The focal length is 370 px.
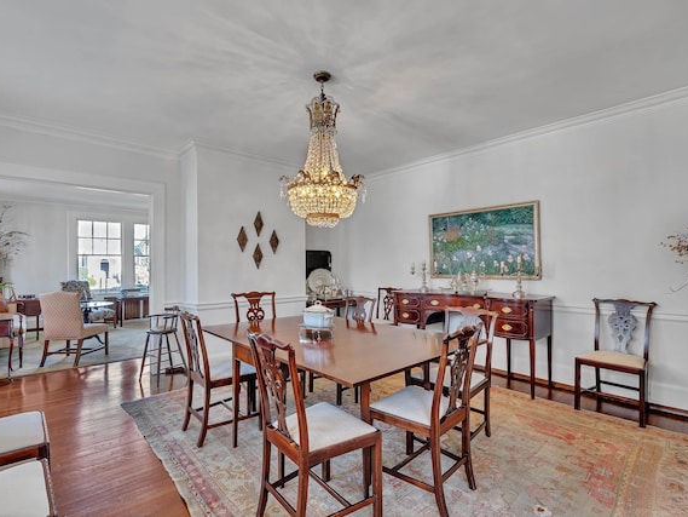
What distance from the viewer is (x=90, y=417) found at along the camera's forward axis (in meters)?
3.03

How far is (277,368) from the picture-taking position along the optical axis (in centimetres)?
170

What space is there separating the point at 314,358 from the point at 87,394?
2940mm

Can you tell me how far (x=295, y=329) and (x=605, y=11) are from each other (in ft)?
9.28

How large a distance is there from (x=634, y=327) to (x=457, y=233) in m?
1.99

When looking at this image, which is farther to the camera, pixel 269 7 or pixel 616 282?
pixel 616 282

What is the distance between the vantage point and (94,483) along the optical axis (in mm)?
2122

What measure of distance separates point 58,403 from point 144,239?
6.23 m

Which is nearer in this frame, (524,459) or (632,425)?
(524,459)

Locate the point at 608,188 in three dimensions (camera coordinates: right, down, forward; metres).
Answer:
(2.50, -0.66, 3.51)

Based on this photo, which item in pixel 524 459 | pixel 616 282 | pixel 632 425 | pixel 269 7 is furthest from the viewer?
pixel 616 282

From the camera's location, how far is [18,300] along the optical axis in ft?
21.0

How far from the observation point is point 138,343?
19.2 feet

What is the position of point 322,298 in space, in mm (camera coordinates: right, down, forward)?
(-339, 614, 5630)

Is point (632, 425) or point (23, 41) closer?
point (23, 41)

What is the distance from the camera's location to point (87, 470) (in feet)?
7.40

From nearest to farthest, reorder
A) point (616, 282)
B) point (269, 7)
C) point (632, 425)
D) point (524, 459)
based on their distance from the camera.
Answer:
point (269, 7), point (524, 459), point (632, 425), point (616, 282)

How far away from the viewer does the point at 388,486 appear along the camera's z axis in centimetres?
212

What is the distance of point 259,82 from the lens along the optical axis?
2.84 metres

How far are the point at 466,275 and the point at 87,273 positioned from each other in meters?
8.05

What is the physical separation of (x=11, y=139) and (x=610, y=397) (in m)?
6.14

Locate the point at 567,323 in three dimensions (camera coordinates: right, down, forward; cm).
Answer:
(228, 66, 378)

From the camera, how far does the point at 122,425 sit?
2.88m
